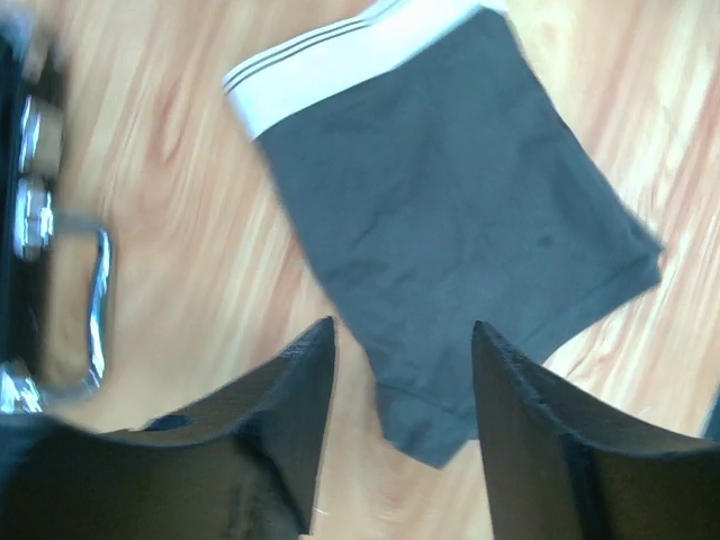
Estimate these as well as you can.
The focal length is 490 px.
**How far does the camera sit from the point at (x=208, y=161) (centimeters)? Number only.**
29.0

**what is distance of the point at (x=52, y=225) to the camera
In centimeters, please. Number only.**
29.0

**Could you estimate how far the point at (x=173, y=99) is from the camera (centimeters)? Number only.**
29.1

